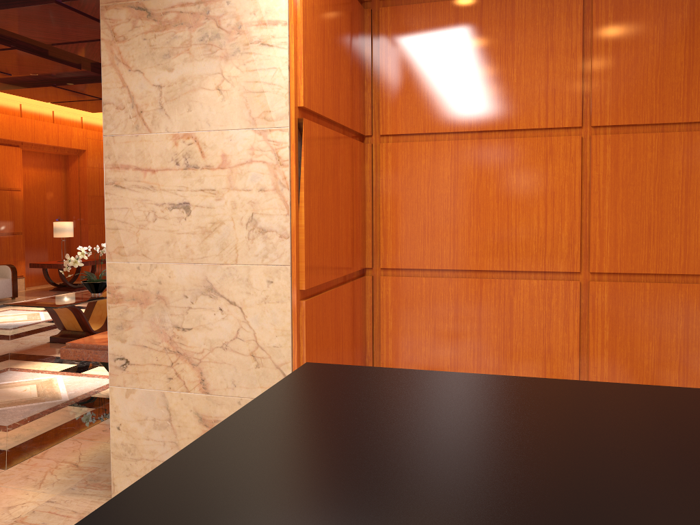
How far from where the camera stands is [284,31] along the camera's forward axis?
8.47 ft

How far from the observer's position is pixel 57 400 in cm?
465

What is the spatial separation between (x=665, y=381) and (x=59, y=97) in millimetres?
9506

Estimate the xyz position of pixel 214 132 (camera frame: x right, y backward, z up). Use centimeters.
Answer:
(-60, -270, 47)

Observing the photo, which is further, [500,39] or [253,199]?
[500,39]

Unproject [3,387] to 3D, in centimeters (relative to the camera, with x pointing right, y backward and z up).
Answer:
(-287, -500, -123)

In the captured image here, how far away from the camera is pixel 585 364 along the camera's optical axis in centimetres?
338

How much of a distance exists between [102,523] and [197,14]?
2.52 meters

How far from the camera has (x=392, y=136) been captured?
11.9 ft

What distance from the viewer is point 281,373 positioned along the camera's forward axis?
2.66 meters

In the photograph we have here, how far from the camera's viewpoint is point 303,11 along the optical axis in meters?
2.62

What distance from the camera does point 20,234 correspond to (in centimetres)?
1113

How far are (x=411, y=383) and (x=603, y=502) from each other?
0.44 meters

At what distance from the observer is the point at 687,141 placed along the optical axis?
10.4 feet

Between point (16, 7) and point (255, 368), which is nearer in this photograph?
point (255, 368)

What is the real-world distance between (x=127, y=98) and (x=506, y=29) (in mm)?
2067

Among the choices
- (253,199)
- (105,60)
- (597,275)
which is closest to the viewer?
(253,199)

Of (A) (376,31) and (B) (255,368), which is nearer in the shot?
(B) (255,368)

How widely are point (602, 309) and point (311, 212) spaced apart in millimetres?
1746

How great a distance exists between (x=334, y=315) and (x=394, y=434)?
2.31 m

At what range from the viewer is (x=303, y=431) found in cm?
79

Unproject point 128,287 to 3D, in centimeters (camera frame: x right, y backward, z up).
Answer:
(-104, -285, -23)

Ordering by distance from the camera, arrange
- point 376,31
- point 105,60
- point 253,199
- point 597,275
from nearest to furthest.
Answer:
1. point 253,199
2. point 105,60
3. point 597,275
4. point 376,31
